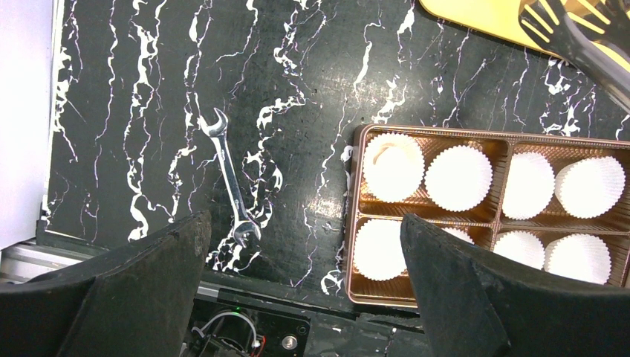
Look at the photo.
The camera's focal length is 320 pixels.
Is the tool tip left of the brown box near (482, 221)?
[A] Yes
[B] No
A
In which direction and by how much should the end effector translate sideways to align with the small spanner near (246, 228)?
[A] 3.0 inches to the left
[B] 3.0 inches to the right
A
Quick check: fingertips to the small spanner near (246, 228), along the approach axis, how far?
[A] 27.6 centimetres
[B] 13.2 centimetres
B
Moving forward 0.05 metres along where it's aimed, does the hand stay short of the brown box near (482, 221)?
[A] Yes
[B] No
A
